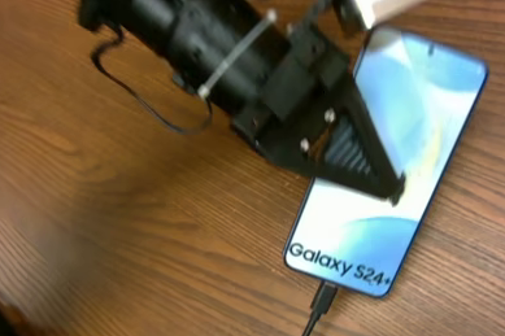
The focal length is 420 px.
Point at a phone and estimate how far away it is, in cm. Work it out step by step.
Pixel: (421, 81)
Edges: (336, 283), (433, 42)
Span in the image = √((433 - 336)² + (283 - 42)²) = 260 px
True span ≈ 16.6 cm
Distance from the camera = focal length × true span / span in the image = 420 × 16.6 / 260 = 26.8 cm
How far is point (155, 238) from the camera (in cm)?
40.3
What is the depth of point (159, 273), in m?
0.393
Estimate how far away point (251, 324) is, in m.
0.345
